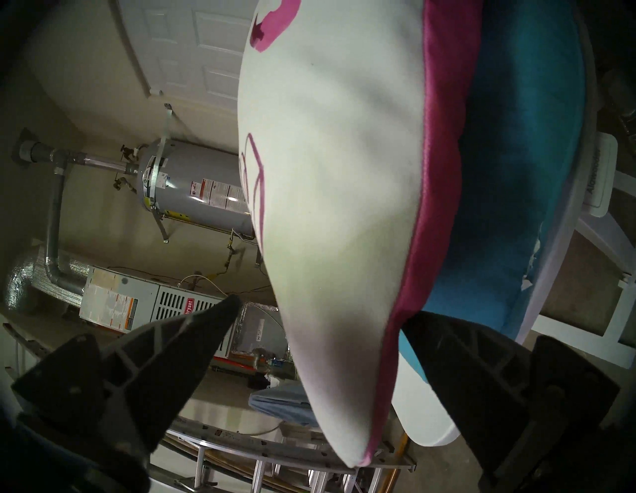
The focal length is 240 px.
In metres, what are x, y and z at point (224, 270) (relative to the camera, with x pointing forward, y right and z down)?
(2.150, -0.823, 0.233)

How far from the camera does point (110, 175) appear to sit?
2.054 meters

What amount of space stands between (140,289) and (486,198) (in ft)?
5.669

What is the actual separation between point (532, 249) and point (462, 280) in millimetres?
46

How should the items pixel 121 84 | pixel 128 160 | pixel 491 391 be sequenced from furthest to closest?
pixel 128 160 → pixel 121 84 → pixel 491 391

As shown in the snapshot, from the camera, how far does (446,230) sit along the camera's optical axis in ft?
0.304

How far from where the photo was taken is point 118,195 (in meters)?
2.054

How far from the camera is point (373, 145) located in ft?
0.264

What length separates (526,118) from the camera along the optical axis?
0.118 m

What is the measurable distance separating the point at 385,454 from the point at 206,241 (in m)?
2.078

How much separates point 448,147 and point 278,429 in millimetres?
1703

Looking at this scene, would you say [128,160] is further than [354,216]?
Yes

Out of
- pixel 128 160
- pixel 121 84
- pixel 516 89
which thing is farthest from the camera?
pixel 128 160

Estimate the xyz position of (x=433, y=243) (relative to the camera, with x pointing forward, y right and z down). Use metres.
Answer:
(0.087, 0.044, -0.001)

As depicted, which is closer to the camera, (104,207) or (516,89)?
(516,89)

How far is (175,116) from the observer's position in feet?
5.403

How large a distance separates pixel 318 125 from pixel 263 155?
1.48 inches

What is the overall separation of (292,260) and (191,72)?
168.3 cm

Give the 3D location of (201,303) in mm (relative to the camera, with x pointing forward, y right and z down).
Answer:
(1439, -707, 360)

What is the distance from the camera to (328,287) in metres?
0.086

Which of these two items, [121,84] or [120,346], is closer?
[120,346]

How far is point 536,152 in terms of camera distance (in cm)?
11.9

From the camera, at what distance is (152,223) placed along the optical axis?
6.865ft
